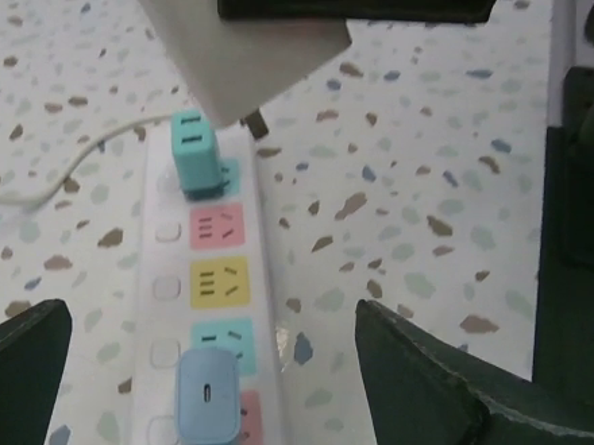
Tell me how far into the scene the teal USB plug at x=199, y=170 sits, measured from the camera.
0.325 m, roughly.
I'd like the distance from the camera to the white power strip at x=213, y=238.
The depth is 0.329 m.
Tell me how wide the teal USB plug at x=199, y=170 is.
I'd put it at 0.027 m.
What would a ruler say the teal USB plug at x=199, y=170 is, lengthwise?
0.058 m.
